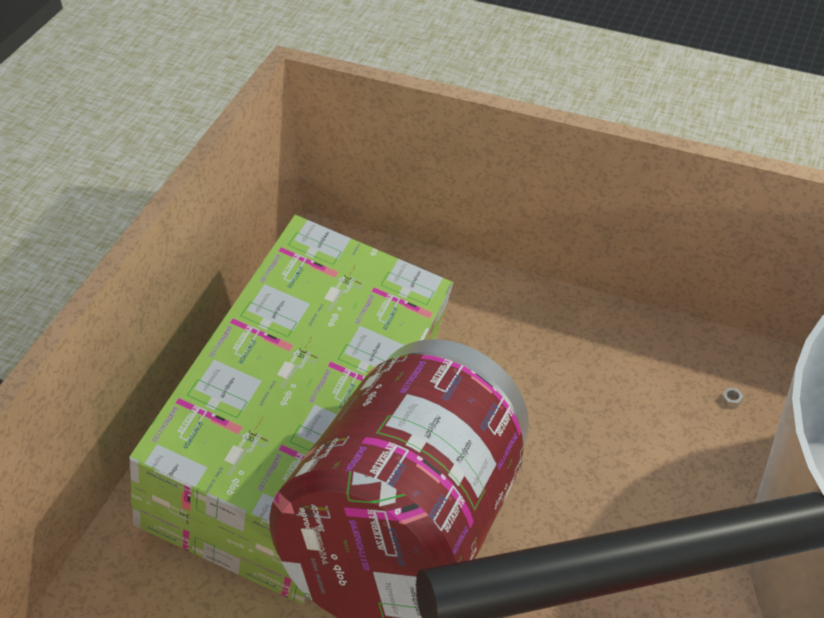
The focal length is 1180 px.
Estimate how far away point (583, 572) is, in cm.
42.0
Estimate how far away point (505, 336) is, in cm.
67.2
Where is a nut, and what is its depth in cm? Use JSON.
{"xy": [732, 393], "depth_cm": 63.8}
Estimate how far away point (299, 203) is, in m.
0.738
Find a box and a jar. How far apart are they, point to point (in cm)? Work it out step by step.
Box: at (274, 392), depth ≈ 55.5 cm
Jar: at (401, 480), depth ≈ 43.9 cm
Difference across the image ≈ 6.6 cm
Depth difference = 55.5 - 43.9 = 11.6 cm
Total distance = √(difference across the image² + depth difference²) = √(6.6² + 11.6²) = 13.3 cm
